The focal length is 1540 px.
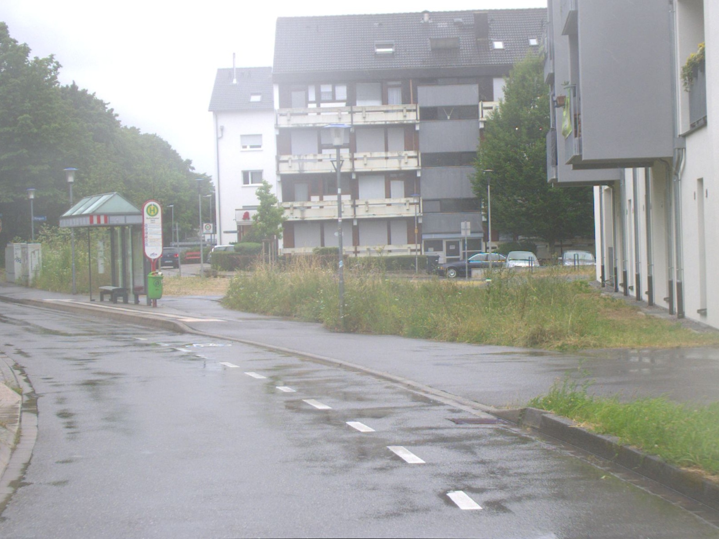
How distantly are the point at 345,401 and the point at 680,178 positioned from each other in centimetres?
1753

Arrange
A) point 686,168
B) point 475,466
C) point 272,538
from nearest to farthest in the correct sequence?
point 272,538, point 475,466, point 686,168

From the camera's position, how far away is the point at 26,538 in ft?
28.0

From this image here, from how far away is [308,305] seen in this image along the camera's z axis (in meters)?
36.2

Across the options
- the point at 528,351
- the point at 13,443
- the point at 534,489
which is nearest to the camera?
the point at 534,489

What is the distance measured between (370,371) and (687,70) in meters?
13.0

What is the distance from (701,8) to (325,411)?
17.3 meters

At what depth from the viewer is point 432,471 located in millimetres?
10624

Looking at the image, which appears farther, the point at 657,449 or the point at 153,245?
the point at 153,245

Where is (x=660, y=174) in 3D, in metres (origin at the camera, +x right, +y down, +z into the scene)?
(6.90, -2.17, 35.41)

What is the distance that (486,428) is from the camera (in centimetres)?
1351

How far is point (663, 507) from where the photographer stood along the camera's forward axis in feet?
34.6

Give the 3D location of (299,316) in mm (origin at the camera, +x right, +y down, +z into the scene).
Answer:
(-1414, 1100, 36441)

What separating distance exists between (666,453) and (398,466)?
1879mm

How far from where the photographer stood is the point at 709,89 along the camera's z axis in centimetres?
2858

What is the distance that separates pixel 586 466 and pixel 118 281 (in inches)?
1610

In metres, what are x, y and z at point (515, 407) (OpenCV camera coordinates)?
(1.49, 1.31, 14.74)

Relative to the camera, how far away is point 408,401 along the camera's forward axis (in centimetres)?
1545

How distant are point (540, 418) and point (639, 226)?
29391mm

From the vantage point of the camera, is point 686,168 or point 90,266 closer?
point 686,168

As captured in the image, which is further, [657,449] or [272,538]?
[657,449]

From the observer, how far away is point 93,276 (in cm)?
5215

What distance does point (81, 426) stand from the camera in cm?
1401
